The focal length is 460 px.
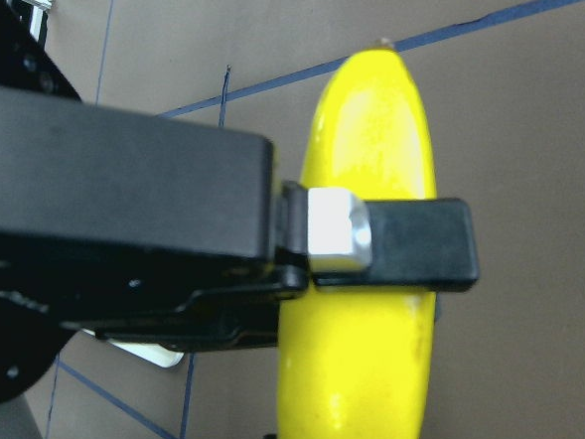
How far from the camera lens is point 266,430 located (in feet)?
1.376

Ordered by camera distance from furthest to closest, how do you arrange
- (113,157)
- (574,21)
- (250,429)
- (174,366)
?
(174,366) → (250,429) → (574,21) → (113,157)

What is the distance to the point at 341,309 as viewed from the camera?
0.114 meters

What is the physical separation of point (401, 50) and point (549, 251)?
0.640 feet

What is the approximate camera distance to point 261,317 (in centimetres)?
13.7

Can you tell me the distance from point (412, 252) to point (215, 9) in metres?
0.567

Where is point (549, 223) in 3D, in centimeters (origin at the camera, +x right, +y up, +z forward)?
(15.6, -0.3, 27.6)

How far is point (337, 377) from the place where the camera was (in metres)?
0.113

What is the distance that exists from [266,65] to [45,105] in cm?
43.6

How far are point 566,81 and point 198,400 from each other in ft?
1.462

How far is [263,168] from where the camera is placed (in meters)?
0.089

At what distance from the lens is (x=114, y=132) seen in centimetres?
8.3

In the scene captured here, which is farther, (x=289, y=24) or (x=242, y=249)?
(x=289, y=24)

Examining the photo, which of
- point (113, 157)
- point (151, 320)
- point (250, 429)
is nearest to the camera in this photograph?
point (113, 157)

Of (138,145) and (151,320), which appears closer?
(138,145)

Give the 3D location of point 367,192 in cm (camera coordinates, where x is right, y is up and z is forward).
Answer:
(2.0, 0.7, 12.3)

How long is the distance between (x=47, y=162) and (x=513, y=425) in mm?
296

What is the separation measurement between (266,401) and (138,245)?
0.383 meters

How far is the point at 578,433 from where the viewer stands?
25.2 centimetres

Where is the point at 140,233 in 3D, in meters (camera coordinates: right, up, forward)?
(-0.026, -0.002, 0.078)

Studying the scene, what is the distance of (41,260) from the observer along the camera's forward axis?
8.5 cm

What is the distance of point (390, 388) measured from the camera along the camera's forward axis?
111 mm

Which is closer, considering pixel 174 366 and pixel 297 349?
pixel 297 349
